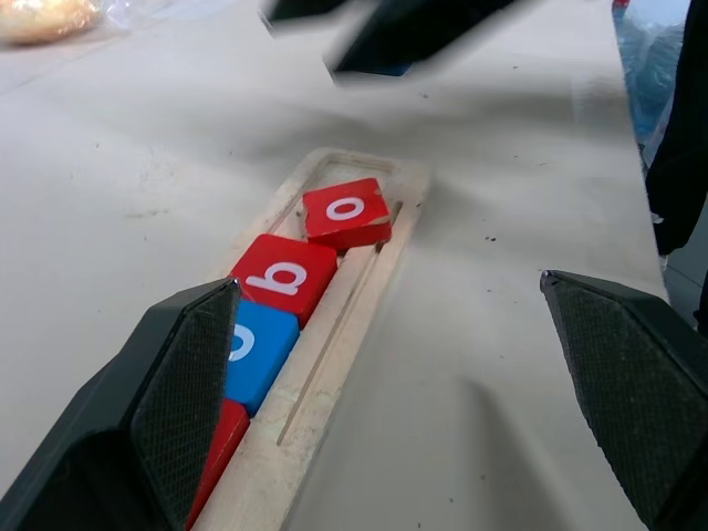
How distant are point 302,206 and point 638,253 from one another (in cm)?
13.5

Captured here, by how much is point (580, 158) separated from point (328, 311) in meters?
0.16

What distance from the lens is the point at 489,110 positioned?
25.2 centimetres

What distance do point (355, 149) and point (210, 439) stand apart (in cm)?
17.0

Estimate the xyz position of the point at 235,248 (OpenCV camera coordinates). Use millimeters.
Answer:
(-46, -7, 168)

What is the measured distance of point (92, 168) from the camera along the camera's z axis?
21.7cm

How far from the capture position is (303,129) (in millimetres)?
238

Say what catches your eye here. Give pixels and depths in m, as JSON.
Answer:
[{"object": "wooden tray", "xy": [356, 321], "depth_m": 0.140}]

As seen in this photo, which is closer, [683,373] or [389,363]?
[683,373]

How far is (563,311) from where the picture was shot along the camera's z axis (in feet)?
0.31

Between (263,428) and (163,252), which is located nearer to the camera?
(263,428)

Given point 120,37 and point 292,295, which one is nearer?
point 292,295

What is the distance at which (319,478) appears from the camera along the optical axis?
10.9cm

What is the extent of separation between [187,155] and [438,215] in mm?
132

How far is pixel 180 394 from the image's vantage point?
0.07 meters

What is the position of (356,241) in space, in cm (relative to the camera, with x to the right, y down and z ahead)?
(0.0, -1.0, 16.2)

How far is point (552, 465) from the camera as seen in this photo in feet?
0.37

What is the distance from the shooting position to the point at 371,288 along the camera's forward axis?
0.496 ft
